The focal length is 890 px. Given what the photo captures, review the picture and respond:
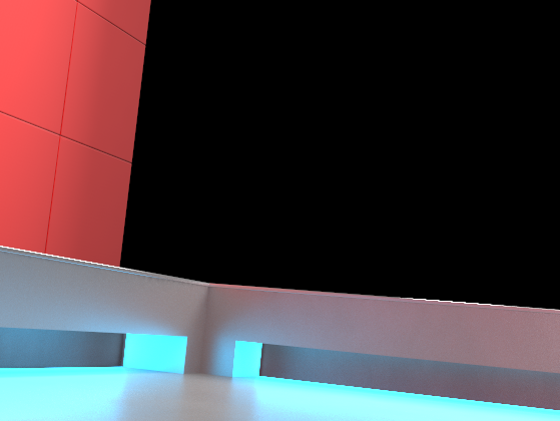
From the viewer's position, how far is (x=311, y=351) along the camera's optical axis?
2599mm

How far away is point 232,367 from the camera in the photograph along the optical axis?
8.09 ft

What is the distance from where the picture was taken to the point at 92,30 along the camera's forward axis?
10.9 feet

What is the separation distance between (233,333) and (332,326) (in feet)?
0.95

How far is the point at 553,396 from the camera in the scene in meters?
2.33

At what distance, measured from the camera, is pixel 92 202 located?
3379mm

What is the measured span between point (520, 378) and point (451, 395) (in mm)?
193

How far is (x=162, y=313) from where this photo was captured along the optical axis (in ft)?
7.50

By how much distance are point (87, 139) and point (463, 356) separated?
1.73 metres

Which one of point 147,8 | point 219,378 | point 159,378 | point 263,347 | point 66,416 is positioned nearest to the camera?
point 66,416

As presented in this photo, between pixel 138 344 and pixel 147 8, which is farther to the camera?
pixel 147 8

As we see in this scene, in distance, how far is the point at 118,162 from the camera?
354 centimetres

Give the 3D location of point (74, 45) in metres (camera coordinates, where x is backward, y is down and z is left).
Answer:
(-3.23, -0.60, 0.75)

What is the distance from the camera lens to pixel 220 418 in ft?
4.56

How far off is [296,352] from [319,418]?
3.57 ft

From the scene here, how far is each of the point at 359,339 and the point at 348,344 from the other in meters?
0.03

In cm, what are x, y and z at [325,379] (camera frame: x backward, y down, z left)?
(-257, 49, -13)

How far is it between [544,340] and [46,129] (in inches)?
72.2

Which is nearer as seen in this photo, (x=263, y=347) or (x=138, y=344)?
(x=138, y=344)

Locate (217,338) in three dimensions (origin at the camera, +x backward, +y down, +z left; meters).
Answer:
(-2.49, 0.36, 0.17)

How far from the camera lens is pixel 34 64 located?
3026 millimetres

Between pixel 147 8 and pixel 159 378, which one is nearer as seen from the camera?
pixel 159 378

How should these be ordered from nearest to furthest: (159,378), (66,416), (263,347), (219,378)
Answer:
1. (66,416)
2. (159,378)
3. (219,378)
4. (263,347)
